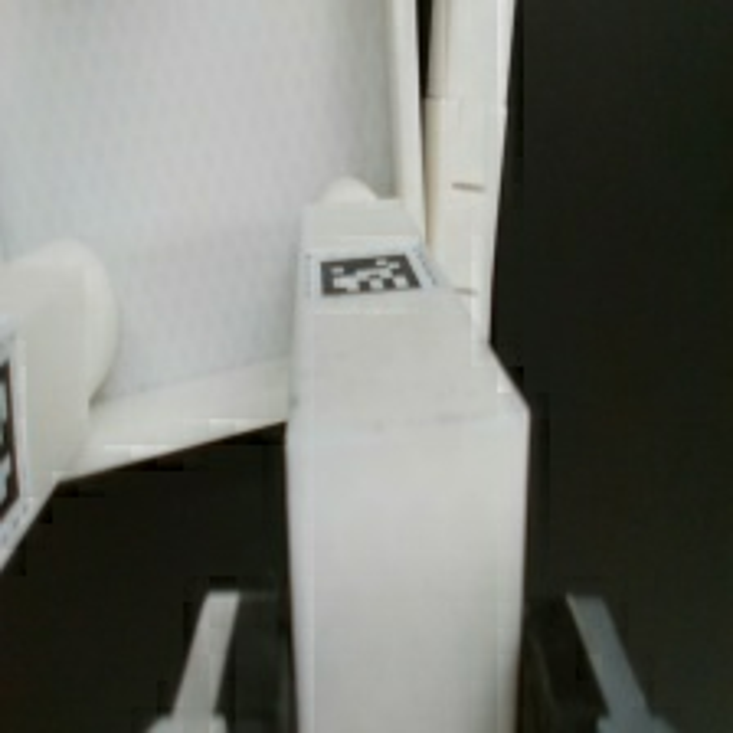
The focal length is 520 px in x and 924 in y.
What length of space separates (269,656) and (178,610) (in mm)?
156

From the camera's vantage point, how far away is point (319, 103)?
18.9 cm

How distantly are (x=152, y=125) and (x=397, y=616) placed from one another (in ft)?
0.508

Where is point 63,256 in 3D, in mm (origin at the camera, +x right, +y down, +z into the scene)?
(-104, -20, 175)

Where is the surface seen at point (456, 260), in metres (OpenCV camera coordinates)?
(0.029, -0.019, 0.177)

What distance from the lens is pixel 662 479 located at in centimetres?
22.9

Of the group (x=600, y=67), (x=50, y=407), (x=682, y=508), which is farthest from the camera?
(x=682, y=508)

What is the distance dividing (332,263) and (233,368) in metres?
0.102

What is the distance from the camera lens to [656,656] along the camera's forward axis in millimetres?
243

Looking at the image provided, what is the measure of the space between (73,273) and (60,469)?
0.118ft

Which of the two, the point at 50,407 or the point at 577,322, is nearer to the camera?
the point at 50,407

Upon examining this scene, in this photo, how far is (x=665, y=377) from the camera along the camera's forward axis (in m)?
0.222

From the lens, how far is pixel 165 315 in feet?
0.640

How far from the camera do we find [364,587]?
0.070m

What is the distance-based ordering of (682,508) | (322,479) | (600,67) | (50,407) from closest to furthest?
(322,479) < (50,407) < (600,67) < (682,508)

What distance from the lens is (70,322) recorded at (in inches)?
6.19

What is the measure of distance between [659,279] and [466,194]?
9.7 cm

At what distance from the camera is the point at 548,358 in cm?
21.5

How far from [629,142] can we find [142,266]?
0.189m

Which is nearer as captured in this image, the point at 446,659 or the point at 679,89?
the point at 446,659

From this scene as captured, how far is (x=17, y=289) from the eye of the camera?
14.5 cm

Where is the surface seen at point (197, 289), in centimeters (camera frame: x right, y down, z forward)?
(-6.5, -1.5, 19.5)
